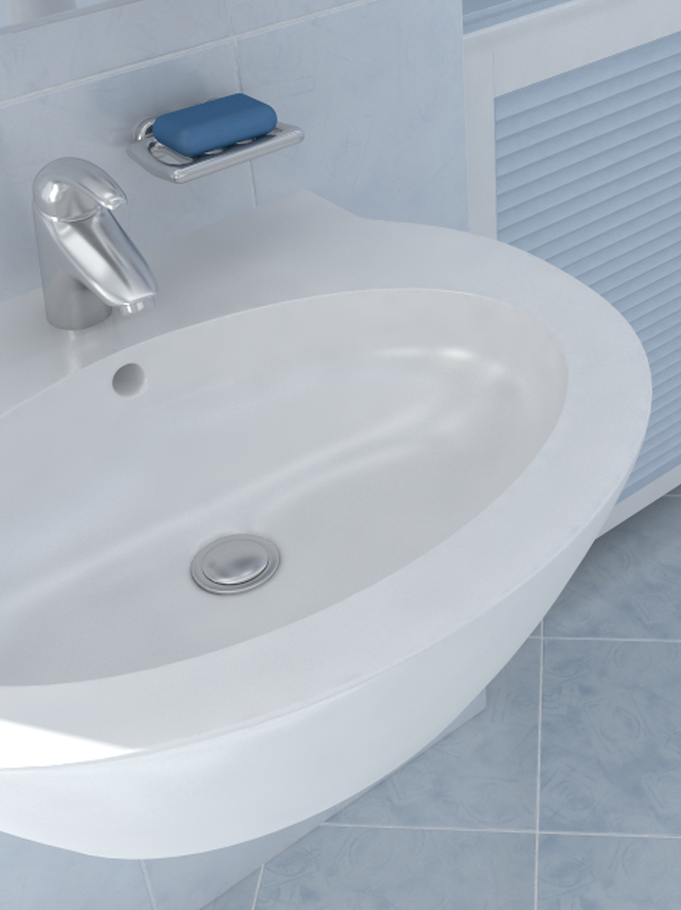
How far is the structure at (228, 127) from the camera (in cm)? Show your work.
Edge pixels: (130, 157), (274, 112)
Real size ~ 12.2 cm
Size in pixels = sqrt((274 - 130)**2 + (157 - 112)**2) = 151 px
Focal length ~ 1270 px
Depth = focal length * real size / size in pixels = 1270 * 12.2 / 151 = 102.6 cm
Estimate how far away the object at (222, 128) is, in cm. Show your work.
Edge pixels: (158, 141), (273, 108)
Real size ~ 9.6 cm
Size in pixels = sqrt((273 - 158)**2 + (141 - 108)**2) = 120 px
Depth = focal length * real size / size in pixels = 1270 * 9.6 / 120 = 101.6 cm
